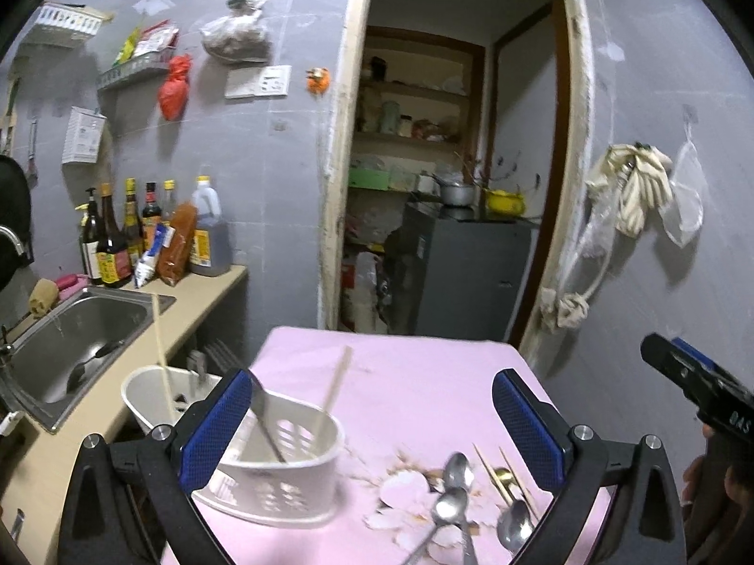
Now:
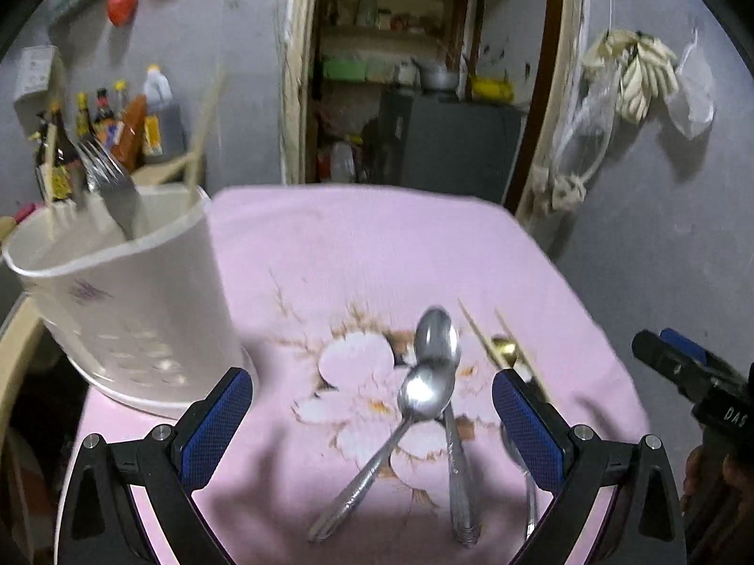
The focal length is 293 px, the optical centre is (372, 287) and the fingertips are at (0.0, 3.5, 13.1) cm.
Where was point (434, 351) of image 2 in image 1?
[455, 484]
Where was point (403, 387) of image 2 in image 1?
[435, 506]
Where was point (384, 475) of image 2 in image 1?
[424, 557]
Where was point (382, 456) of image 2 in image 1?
[422, 546]
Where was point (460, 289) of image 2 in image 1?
[475, 434]
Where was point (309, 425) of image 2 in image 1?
[376, 531]
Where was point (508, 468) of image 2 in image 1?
[501, 553]
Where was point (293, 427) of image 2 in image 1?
[366, 532]
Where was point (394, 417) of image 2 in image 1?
[429, 524]
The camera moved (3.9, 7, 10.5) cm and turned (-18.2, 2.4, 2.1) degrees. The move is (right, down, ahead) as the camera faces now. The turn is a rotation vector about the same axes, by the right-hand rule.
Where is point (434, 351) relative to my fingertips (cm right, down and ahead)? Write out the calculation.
Match in image 1: (455, 484)
Lens distortion: too large to triangulate
Depth by eye ≈ 19.6 cm
Right of the camera ≈ 4.3 cm
Down from the camera ≈ 4.5 cm
From the fingertips = (right, down, depth) − fingertips = (4.3, 4.5, 19.6) − (0.0, 3.5, 13.1) = (4.3, 1.0, 6.5) cm
Between the fingers? no
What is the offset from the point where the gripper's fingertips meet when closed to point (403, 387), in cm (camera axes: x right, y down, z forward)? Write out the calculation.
Match in image 1: (435, 506)
Lens distortion: too large to triangulate
Depth by eye ≈ 18.2 cm
Right of the camera ≈ 2.0 cm
Down from the camera ≈ 6.5 cm
From the fingertips = (right, down, depth) − fingertips = (2.0, 6.5, 18.2) − (0.0, 3.5, 13.1) = (2.0, 3.0, 5.1) cm
Between the fingers? no
